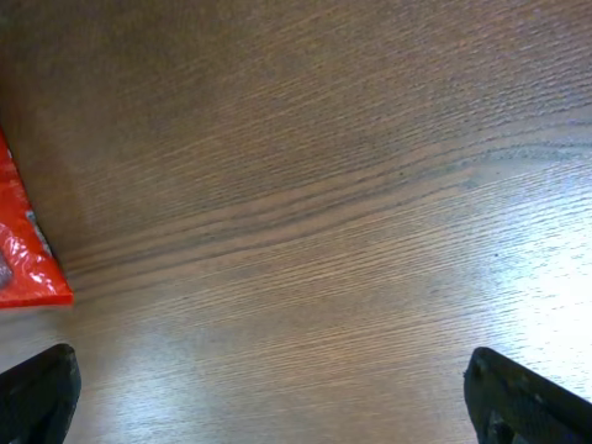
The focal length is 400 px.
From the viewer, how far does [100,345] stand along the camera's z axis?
0.273m

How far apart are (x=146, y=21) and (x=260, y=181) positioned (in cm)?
10.2

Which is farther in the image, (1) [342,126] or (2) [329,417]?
(2) [329,417]

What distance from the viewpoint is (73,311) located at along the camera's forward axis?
266mm

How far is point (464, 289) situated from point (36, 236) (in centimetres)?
25.5

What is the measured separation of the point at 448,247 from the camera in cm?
22.4

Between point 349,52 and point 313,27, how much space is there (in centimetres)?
2.1

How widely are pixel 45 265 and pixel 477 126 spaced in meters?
0.256

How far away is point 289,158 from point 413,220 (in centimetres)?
7.5

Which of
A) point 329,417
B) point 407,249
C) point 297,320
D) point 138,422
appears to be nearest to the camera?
point 407,249

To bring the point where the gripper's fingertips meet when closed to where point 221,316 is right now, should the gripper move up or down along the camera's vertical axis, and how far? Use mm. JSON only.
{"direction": "down", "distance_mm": 26}

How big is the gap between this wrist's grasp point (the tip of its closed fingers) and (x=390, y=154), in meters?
0.146

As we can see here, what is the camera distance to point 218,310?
0.828 feet

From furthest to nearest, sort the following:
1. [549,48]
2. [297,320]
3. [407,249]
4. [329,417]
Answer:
[329,417], [297,320], [407,249], [549,48]

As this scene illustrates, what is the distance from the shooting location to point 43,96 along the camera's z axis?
8.62 inches

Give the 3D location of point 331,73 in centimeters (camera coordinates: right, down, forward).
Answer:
(1.7, -7.4, 20.1)

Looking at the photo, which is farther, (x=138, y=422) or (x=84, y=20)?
(x=138, y=422)

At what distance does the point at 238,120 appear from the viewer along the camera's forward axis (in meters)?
0.212

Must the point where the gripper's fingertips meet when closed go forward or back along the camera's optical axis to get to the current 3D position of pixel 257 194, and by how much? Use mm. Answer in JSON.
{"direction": "forward", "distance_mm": 130}

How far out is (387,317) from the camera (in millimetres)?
241

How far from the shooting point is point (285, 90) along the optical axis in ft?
0.674

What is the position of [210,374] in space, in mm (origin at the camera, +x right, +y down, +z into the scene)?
(-59, 104, 270)

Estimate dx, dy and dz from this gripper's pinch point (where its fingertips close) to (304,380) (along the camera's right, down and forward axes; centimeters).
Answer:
(1.1, 6.9, 16.8)

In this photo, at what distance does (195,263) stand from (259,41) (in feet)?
0.432

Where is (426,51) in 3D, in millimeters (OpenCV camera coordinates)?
(62, -81, 193)

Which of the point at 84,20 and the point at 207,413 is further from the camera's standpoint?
the point at 207,413

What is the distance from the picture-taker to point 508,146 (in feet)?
0.668
